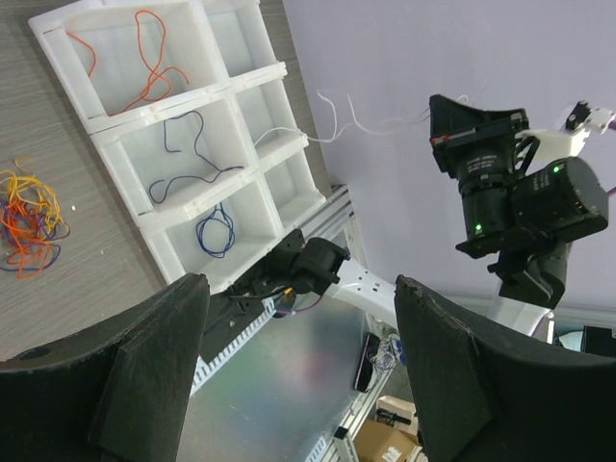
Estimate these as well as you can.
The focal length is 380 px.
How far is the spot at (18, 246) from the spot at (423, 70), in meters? Best guess: 0.681 meters.
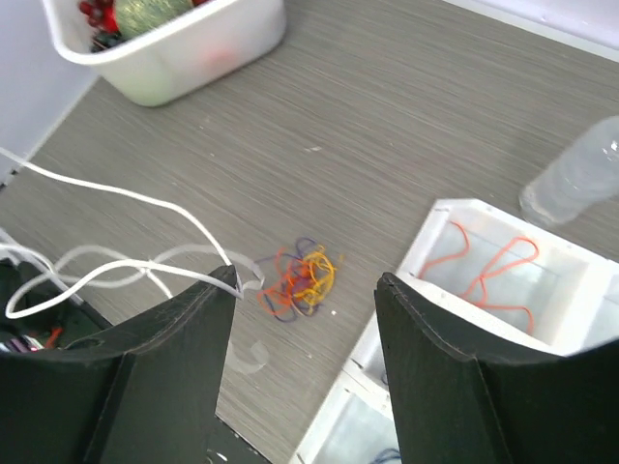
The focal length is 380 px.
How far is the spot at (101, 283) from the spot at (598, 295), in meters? Best guess: 0.625 meters.
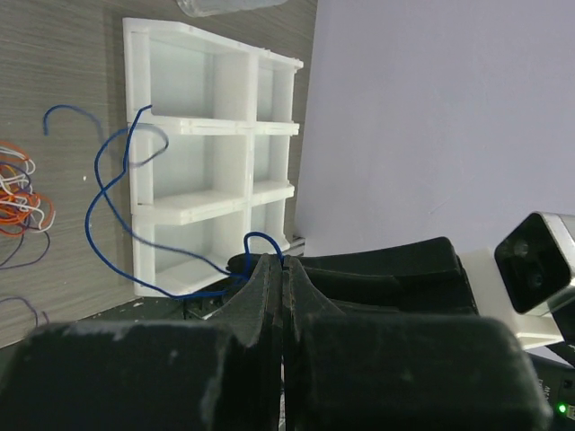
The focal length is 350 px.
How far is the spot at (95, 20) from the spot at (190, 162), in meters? Best guess: 0.224 meters.
